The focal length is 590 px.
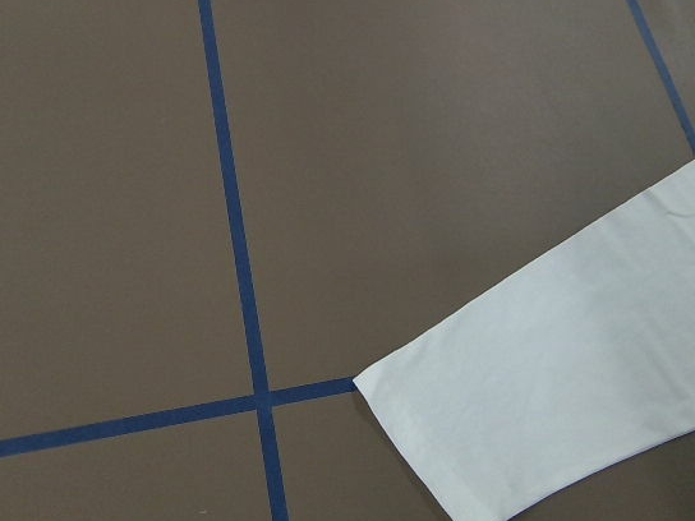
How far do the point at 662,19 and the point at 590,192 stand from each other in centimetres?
21.7

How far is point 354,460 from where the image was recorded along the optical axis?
389 mm

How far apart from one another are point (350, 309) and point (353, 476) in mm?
111

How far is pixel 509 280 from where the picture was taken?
447 millimetres

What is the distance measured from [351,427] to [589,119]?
0.33 metres

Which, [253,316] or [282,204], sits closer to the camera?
[253,316]

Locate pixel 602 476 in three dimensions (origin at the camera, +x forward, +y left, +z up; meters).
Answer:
(0.407, -0.174, -0.148)

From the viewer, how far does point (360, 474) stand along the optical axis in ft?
1.27

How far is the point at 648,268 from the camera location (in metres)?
0.47

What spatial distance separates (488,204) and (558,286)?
0.269 feet

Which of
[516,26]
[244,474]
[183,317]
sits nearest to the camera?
[244,474]

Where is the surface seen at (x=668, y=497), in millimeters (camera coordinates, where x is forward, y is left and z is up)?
(409, -221, -163)

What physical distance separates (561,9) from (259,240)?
1.186 ft

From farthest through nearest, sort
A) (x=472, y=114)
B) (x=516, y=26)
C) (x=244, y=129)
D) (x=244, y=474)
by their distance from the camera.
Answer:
(x=516, y=26)
(x=472, y=114)
(x=244, y=129)
(x=244, y=474)

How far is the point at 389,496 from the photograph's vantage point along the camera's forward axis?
1.261 feet

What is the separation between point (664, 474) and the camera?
414mm

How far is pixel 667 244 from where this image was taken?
0.48 meters

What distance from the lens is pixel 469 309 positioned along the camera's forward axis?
0.43m

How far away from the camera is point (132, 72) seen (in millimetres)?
463

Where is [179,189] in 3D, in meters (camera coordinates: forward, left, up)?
(0.436, 0.123, 0.052)

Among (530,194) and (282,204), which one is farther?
(530,194)

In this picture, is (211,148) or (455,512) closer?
(455,512)

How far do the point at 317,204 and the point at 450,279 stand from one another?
11.4 centimetres
